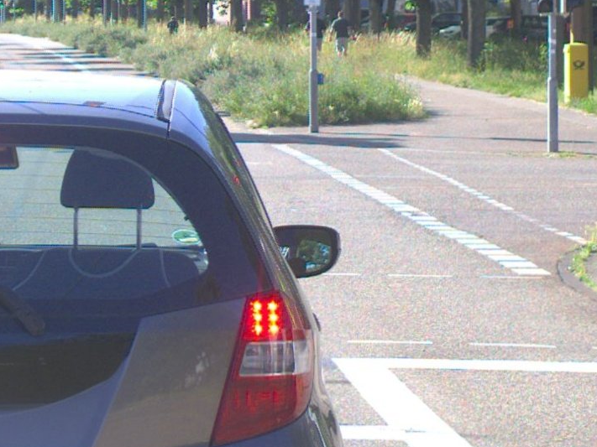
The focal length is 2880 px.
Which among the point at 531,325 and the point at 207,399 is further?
the point at 531,325

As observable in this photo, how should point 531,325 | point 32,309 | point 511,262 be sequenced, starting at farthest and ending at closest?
point 511,262 → point 531,325 → point 32,309

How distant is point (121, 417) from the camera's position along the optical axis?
568 centimetres

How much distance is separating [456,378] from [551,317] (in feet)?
13.7

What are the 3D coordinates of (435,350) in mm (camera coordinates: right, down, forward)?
(765, 712, 16275)

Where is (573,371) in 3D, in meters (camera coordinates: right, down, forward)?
(1.45, 0.77, 15.36)

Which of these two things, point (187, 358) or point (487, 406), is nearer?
point (187, 358)

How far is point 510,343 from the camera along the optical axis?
1692 centimetres

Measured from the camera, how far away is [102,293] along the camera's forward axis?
23.5 feet

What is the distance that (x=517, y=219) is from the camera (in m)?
29.2

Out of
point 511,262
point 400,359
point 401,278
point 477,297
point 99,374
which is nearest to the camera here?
point 99,374

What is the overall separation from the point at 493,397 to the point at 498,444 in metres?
1.67

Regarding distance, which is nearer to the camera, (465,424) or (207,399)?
(207,399)

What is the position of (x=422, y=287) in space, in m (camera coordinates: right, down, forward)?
(0.89, 0.45, 20.64)

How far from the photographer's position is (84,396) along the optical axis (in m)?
5.88

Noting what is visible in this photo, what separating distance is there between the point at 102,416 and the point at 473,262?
17.6 m

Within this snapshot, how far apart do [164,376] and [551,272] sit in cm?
1682

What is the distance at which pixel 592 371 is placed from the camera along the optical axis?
15366 millimetres

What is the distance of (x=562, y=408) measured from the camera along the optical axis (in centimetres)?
1361

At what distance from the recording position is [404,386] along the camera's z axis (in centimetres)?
1438

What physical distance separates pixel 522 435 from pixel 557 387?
6.72 feet

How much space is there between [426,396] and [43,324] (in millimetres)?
6864

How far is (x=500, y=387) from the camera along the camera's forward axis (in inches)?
566
